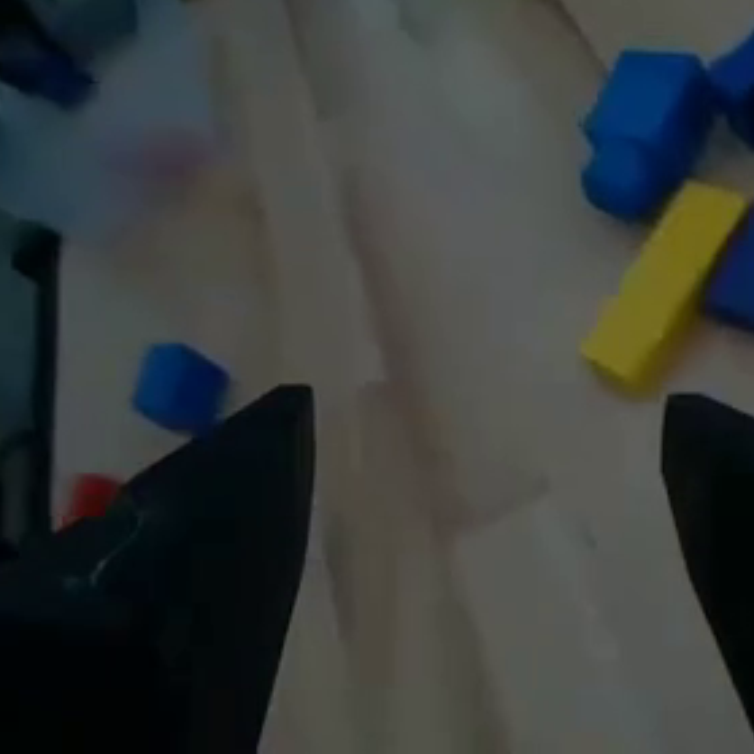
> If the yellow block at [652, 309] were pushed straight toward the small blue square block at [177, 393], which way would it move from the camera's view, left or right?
Left
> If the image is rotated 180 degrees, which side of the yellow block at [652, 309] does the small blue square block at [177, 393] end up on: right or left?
Right
